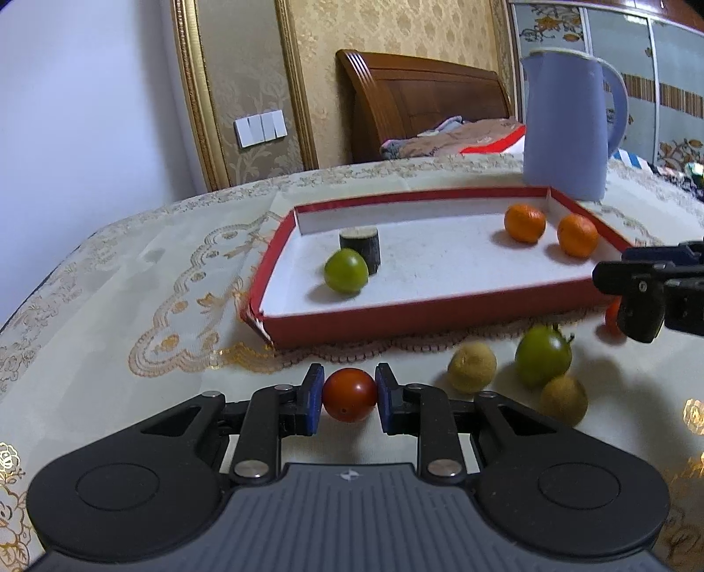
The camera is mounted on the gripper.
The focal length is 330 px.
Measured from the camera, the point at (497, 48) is 2.014 m away.
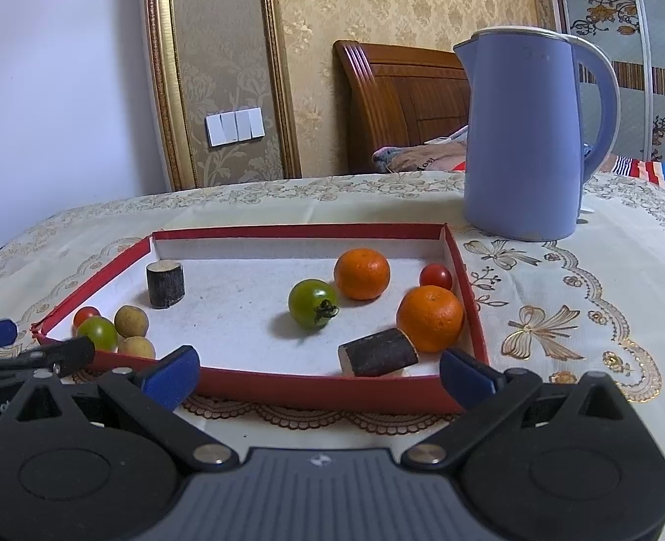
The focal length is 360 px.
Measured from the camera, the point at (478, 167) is 0.379 m away.
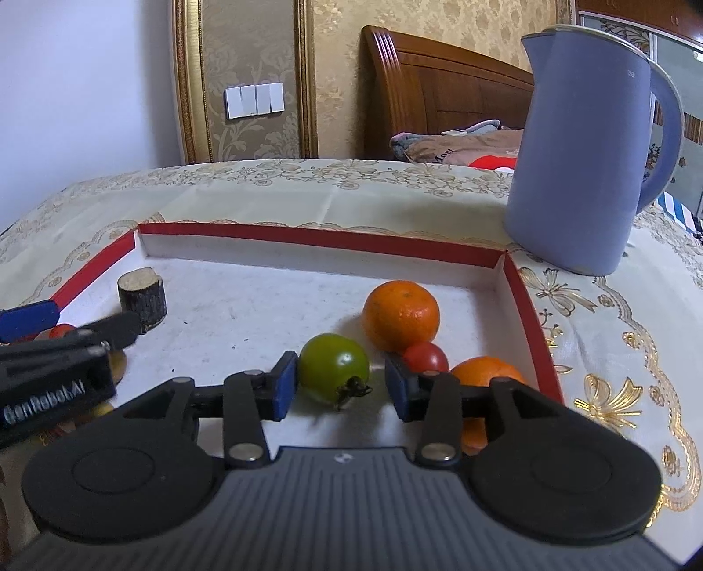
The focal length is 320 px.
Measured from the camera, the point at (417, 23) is 1.000 m away.
